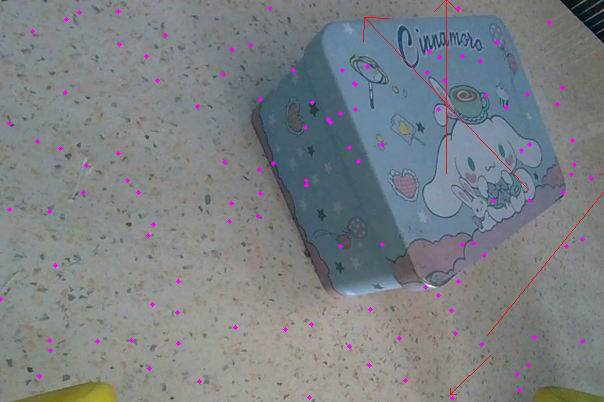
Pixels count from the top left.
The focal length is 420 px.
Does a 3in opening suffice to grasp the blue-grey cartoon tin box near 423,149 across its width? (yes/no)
No
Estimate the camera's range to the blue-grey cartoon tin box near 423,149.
The photo places the blue-grey cartoon tin box near 423,149 at a depth of 7.9in.
